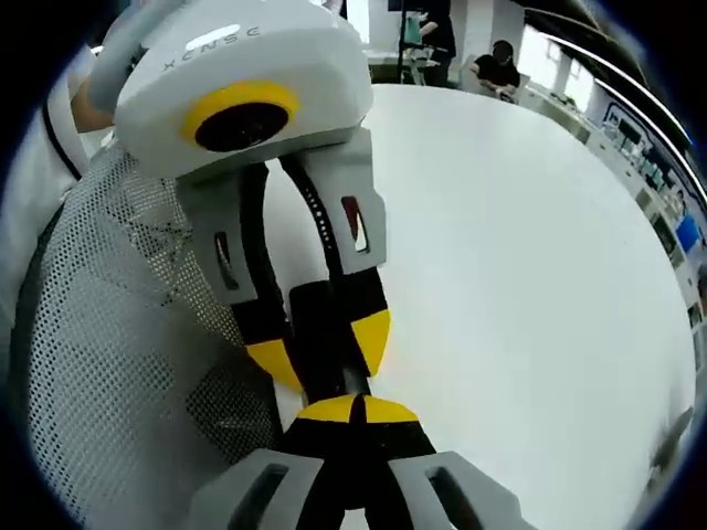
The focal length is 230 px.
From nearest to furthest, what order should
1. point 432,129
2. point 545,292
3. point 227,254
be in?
point 227,254
point 545,292
point 432,129

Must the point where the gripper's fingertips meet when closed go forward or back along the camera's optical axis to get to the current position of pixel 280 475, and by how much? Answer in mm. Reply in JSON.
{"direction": "back", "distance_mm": 78}

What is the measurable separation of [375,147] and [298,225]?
0.174 m

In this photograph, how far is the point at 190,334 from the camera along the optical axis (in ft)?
0.513

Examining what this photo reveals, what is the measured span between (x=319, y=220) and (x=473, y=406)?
154mm

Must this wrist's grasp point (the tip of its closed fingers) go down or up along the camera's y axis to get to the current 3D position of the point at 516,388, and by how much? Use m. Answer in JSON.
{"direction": "down", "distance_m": 0.025}

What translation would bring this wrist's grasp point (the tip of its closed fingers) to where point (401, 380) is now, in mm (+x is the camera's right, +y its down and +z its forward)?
(19, 10, 16)

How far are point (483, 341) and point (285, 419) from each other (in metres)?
0.151

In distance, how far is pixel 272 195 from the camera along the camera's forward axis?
0.769ft

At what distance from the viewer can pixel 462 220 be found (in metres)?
0.213

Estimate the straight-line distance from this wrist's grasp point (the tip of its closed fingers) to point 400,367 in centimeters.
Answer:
2.8

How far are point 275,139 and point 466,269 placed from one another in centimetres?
17.5

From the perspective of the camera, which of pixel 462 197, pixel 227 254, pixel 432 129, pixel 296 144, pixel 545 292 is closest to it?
pixel 296 144

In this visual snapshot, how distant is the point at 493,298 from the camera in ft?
0.556

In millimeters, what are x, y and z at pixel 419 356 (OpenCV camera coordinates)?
(44, 51, 151)

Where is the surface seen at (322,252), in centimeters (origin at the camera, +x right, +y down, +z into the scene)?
(-2.8, -2.5, 19.4)

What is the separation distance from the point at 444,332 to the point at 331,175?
5.11 inches

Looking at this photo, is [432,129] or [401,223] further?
[432,129]

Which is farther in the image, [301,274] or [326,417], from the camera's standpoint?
[301,274]

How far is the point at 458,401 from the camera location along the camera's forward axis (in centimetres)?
13.3

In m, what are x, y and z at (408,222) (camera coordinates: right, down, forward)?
(0.049, -0.056, 0.211)

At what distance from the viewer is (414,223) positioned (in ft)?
0.689

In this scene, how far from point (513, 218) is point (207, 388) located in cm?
34.3

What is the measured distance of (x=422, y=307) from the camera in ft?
0.554

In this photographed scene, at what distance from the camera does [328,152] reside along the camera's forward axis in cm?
8.8

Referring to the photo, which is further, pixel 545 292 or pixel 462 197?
pixel 462 197

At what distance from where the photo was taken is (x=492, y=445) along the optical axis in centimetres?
11.3
